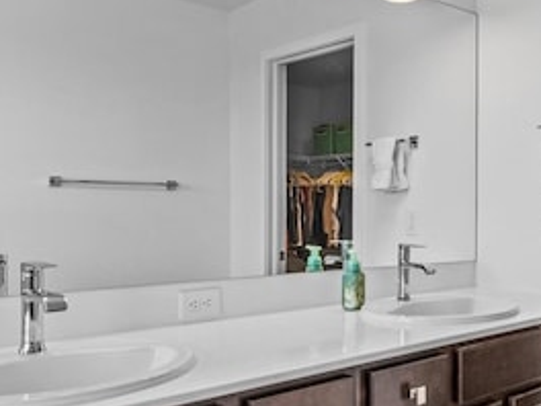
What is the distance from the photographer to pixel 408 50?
2465 millimetres

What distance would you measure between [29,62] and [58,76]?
2.7 inches

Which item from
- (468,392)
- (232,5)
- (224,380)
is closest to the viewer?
(224,380)

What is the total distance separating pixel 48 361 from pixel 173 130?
2.37 ft

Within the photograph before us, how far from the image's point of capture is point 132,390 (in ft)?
4.08

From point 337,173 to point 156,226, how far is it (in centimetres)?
69

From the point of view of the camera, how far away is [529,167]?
239 cm

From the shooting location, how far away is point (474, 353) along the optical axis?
5.75 feet

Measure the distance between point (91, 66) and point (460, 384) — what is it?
124 centimetres

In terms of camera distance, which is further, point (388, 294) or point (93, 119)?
point (388, 294)

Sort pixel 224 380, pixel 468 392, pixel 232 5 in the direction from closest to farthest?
1. pixel 224 380
2. pixel 468 392
3. pixel 232 5

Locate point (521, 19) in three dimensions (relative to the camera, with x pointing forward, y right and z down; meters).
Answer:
(2.43, 0.92, -0.68)

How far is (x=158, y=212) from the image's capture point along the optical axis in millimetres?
1939

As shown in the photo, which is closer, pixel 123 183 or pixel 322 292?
pixel 123 183

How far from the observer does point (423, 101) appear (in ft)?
8.22

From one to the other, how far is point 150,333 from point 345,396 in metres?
0.57

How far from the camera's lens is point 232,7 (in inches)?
81.2

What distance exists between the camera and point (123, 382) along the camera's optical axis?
1.24 metres

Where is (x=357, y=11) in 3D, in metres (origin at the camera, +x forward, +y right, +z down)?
(2.34, 0.30, -0.65)

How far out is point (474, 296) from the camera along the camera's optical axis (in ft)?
7.77

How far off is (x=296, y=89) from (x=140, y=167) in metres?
0.59

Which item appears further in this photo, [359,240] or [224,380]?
[359,240]

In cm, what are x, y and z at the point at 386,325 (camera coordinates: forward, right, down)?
(188, 32, 34)
